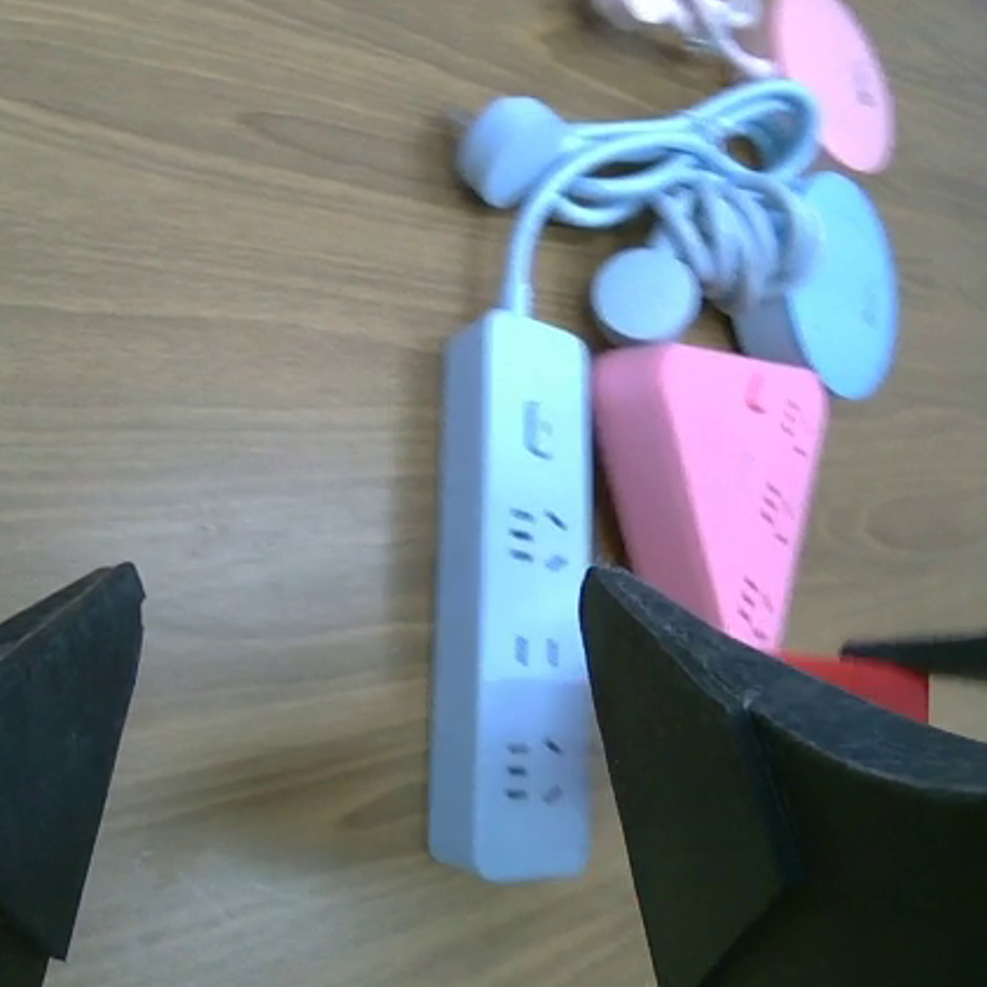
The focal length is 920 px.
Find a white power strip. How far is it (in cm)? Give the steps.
Location: (513, 705)
Endpoints: (509, 312), (509, 880)
Size in the image = 880 - 312 = 568 px
Actual size ≈ 17.2 cm
Depth = focal length · actual size / size in the image = 920 · 17.2 / 568 = 27.9 cm
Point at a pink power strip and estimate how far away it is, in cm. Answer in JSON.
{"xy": [709, 436], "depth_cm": 31.7}
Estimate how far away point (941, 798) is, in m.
0.053
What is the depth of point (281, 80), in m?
0.297
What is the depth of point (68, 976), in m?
0.214
